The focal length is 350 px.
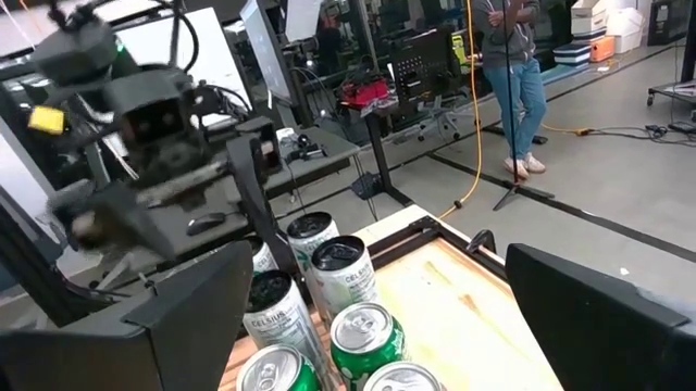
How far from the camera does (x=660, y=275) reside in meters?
1.60

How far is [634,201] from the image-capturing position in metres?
2.10

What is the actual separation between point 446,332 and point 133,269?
297.5 cm

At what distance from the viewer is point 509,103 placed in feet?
8.24

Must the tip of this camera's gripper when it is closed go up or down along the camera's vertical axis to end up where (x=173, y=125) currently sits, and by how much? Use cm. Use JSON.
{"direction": "up", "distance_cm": 7.7}

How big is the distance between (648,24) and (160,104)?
20.367ft

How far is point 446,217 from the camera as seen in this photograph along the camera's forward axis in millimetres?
2495

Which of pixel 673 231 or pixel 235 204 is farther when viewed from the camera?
pixel 673 231

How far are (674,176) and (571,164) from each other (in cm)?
60.8

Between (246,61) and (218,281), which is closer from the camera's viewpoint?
(218,281)

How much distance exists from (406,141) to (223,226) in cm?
323.8

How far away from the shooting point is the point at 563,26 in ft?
15.86

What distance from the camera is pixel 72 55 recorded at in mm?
272

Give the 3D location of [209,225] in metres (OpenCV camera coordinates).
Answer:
(-0.469, 0.095, 1.135)

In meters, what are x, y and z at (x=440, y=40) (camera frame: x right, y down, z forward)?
(0.609, -1.097, 2.482)

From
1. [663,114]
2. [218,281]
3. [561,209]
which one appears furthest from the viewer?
[663,114]

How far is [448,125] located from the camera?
390.5 cm

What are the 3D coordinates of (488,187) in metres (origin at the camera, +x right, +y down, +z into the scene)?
(1.028, -0.065, 2.699)

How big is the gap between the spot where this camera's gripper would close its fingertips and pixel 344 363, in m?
0.21

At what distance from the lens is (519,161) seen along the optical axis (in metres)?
2.71

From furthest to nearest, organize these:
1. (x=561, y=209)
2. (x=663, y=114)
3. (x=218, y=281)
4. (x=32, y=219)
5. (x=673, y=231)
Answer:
(x=663, y=114)
(x=32, y=219)
(x=561, y=209)
(x=673, y=231)
(x=218, y=281)

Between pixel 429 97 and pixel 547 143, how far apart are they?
1.28m

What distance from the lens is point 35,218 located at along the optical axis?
8.565 ft

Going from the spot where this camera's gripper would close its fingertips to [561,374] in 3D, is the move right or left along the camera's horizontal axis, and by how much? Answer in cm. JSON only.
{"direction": "right", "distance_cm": 3.9}

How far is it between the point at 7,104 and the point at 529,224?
3950 mm

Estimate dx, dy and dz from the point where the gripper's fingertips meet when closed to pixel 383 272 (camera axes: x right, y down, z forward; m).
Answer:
(0.056, 0.158, 0.707)
